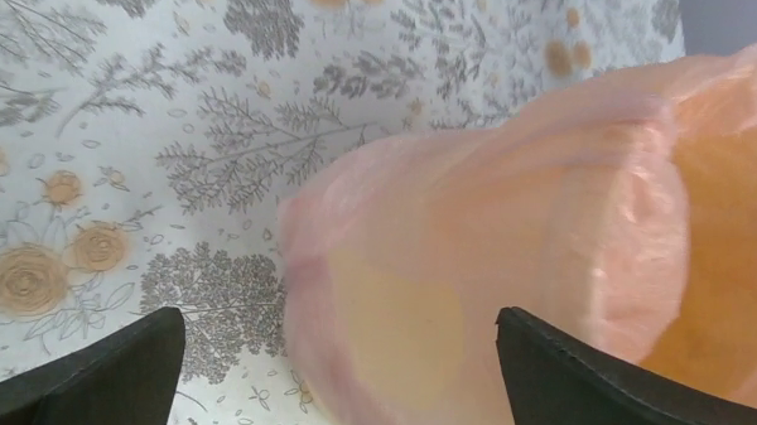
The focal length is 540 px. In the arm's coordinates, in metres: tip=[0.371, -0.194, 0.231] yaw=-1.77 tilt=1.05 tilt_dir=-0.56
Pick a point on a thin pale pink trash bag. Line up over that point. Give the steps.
Thin pale pink trash bag: pixel (657, 213)
Where the gripper would land: (163, 298)
Error right in the image ≈ 0.099 m
Error up in the image ≈ 0.030 m
Image right, in the arm's axes = (cos(yaw), sin(yaw)) = (cos(-1.77), sin(-1.77)) = (-0.198, -0.980)
Image up, in the arm's axes = (-sin(yaw), cos(yaw)) = (0.980, -0.198)
Move = error right × image right + error up × image up = 0.099 × (-0.198, -0.980) + 0.030 × (0.980, -0.198) = (0.010, -0.103) m
New position = tip + move = (0.371, -0.194) + (0.010, -0.103) = (0.381, -0.297) m
Length of the move = √(0.010² + (-0.103)²) = 0.103 m
Lined up before the move (within 0.02 m)? 0.103 ≥ 0.02, so no
